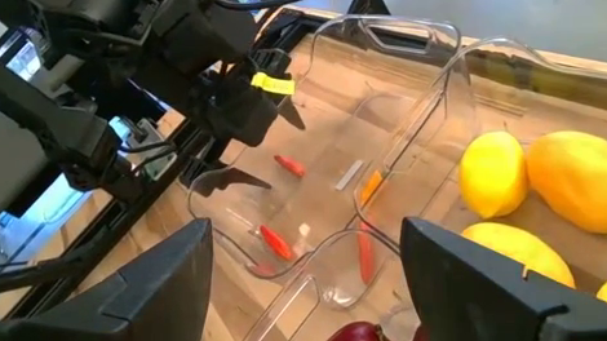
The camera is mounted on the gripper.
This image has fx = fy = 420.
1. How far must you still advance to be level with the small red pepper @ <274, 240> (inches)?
11.9 inches
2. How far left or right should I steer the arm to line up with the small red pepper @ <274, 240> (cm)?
Left by 1.3 centimeters
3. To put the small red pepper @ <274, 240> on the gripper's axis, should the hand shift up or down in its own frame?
Down
